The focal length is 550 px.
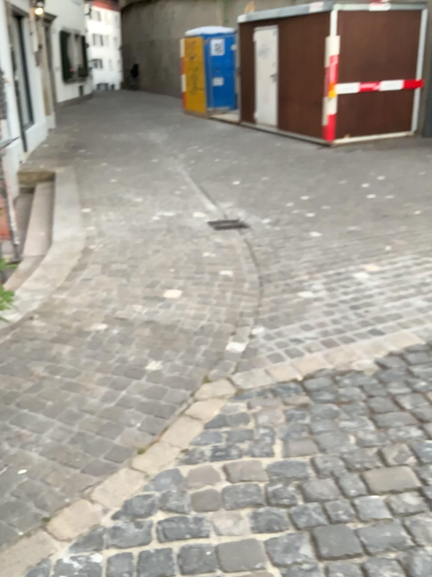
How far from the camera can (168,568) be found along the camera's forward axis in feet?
5.81

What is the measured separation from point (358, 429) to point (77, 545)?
129 cm

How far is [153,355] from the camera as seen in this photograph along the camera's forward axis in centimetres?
311

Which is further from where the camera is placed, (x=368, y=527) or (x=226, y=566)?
(x=368, y=527)

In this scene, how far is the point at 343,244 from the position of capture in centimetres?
490

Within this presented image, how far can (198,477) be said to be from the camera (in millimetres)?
2184

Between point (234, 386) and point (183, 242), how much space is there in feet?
7.70

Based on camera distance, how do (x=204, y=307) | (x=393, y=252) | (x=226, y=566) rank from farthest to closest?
(x=393, y=252) → (x=204, y=307) → (x=226, y=566)

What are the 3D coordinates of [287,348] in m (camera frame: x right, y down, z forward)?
(0.42, 0.35, 3.21)

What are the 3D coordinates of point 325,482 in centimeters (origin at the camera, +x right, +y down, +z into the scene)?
(43, 76, 215)

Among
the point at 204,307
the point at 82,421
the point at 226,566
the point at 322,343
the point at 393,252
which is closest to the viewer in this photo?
the point at 226,566

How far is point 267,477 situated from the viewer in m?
2.18

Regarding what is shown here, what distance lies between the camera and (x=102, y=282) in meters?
4.10

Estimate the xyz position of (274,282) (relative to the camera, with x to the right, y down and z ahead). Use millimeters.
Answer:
(446, -45, 4134)

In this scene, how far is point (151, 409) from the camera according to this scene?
2626mm

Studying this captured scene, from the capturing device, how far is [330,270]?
4340mm

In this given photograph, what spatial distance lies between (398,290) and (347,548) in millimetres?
2412

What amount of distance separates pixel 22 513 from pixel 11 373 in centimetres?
105

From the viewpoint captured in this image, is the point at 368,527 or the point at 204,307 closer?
the point at 368,527

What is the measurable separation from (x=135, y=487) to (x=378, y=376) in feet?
4.68

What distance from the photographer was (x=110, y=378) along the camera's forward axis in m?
2.87

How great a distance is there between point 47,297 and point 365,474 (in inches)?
100
